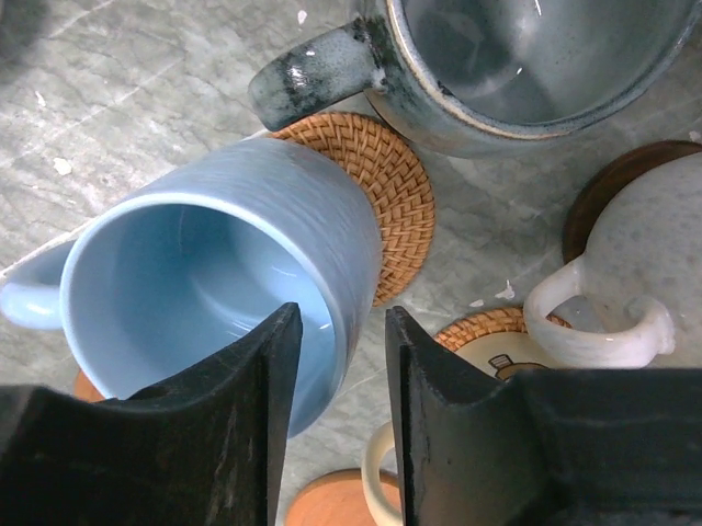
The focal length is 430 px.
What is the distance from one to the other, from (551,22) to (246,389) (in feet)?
0.57

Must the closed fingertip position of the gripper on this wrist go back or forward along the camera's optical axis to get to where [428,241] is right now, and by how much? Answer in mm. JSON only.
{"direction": "forward", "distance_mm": 62}

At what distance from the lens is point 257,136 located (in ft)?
0.65

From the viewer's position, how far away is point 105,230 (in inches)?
4.90

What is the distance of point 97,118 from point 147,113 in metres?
0.02

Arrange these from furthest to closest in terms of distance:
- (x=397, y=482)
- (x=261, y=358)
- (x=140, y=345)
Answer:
(x=397, y=482) > (x=140, y=345) > (x=261, y=358)

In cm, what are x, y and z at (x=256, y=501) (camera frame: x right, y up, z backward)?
(-2.2, -5.1, -9.0)

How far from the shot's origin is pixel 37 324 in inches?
5.76

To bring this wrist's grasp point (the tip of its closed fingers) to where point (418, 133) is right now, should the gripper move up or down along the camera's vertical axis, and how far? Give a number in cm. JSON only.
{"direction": "up", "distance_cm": 5.7}

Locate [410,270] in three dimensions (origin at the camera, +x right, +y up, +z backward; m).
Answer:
(0.026, -0.005, -0.216)

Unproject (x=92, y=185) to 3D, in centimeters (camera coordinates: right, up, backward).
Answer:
(-12.7, 3.5, -20.4)

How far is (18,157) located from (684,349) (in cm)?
28.5

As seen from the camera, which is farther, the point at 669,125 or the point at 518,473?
the point at 669,125

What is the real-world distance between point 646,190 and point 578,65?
6.0 centimetres

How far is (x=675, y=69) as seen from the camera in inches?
7.65

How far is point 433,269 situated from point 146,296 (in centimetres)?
13.4

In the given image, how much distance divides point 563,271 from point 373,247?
8.9cm

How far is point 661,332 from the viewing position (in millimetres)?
145

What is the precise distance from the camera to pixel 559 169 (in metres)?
0.21

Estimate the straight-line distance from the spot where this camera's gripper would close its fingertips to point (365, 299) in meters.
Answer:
0.008

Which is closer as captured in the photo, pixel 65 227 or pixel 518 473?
pixel 518 473

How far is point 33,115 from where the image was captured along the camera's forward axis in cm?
19.4

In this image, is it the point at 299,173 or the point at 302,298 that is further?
the point at 302,298

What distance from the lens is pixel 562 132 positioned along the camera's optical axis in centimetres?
11.2

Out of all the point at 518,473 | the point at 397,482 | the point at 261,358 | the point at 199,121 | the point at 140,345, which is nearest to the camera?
the point at 518,473

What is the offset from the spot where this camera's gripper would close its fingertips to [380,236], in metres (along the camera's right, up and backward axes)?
(0.013, 0.028, -0.048)

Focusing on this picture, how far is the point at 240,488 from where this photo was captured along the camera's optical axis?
7.9 centimetres
